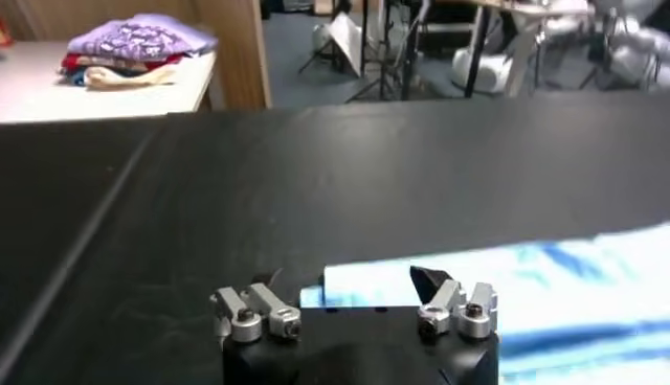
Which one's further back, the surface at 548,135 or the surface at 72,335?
surface at 548,135

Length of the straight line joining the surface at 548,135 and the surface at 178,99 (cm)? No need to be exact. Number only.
63

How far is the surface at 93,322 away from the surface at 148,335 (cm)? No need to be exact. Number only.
5

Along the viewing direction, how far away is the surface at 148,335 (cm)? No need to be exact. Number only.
25

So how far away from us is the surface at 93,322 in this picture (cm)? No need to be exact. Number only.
26

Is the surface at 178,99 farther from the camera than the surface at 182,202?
yes

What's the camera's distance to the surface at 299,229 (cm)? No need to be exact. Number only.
35

